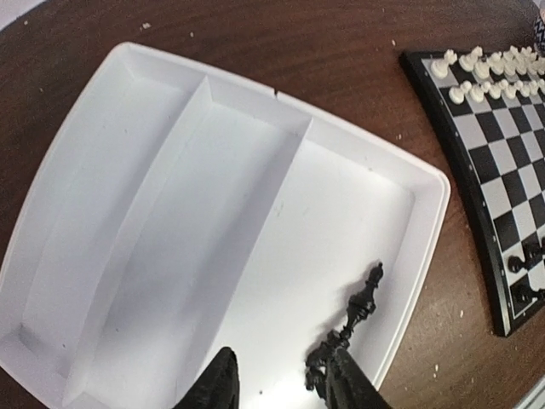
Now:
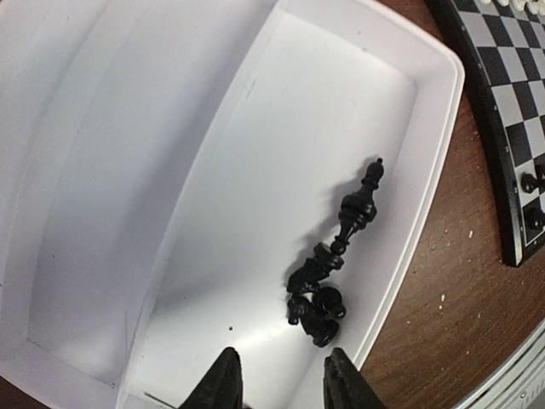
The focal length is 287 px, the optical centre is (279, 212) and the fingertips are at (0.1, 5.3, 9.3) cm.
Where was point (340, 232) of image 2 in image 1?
[347, 323]
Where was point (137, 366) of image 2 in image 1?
out of view
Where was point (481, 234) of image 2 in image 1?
[471, 313]
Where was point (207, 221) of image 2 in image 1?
[247, 311]
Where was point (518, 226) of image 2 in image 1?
[505, 302]
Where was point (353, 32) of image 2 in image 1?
[361, 157]
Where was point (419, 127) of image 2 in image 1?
[413, 234]
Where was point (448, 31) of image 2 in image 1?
[443, 137]
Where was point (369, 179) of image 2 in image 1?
[370, 281]
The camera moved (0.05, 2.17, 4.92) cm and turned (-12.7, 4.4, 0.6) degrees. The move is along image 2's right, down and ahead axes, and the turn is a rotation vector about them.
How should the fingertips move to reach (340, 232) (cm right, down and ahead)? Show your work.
Same point in image 1: (347, 323)
Lens distortion: too large to triangulate
Depth ≈ 14.4 cm
Right of the camera = (x - centre x) × depth / focal length = (340 - 279) × 14.4 / 287 = 3.1 cm
Down from the camera = (y - centre y) × depth / focal length = (232 - 212) × 14.4 / 287 = 1.0 cm
From the fingertips = (right, down, depth) - fingertips = (3.1, 1.0, 14.4) - (0.1, 5.3, 9.3) = (3.0, -4.3, 5.1) cm
Between the fingers? no
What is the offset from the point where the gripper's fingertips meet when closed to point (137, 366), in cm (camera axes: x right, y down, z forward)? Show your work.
Same point in image 1: out of view, so can't triangulate
Depth ≈ 13.9 cm
Right of the camera ≈ -8.4 cm
Down from the camera ≈ 9.1 cm
From the fingertips = (right, down, depth) - fingertips = (-8.4, 9.1, 13.9) - (0.1, 5.3, 9.3) = (-8.5, 3.8, 4.6) cm
Between the fingers? no
